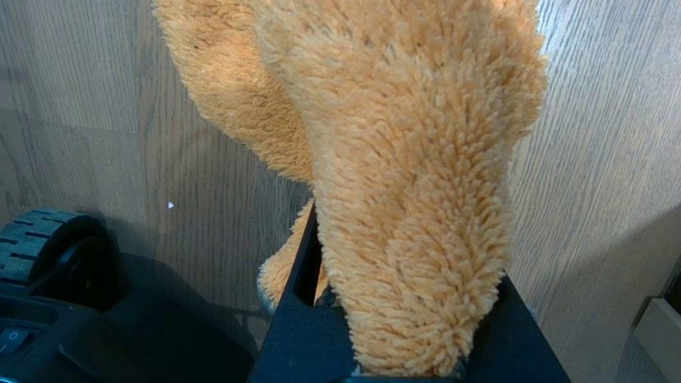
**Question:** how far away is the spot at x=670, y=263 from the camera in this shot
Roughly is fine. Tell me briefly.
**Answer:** The spot at x=670, y=263 appears at a camera distance of 48 centimetres.

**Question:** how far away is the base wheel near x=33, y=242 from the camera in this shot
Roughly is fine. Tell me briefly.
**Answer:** The base wheel near x=33, y=242 appears at a camera distance of 41 centimetres.

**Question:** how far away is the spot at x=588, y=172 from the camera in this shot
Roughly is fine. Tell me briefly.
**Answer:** The spot at x=588, y=172 appears at a camera distance of 45 centimetres.

